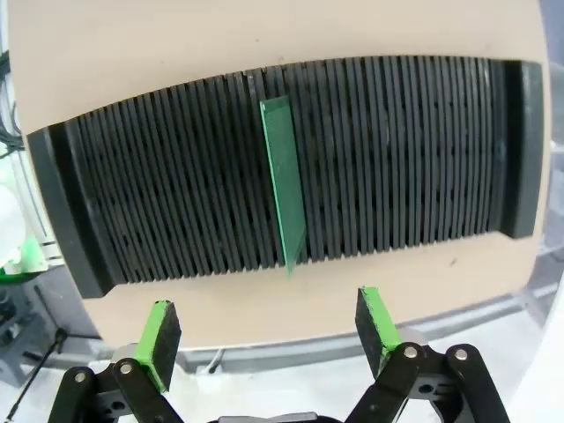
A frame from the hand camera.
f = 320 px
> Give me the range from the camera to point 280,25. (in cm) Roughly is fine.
24
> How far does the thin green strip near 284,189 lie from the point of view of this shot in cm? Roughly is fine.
22
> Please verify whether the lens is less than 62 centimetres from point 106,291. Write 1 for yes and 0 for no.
1
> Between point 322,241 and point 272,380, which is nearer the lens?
point 322,241
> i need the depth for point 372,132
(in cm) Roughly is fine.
26
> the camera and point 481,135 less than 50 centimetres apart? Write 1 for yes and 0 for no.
1
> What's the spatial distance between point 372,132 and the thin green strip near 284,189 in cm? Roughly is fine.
10
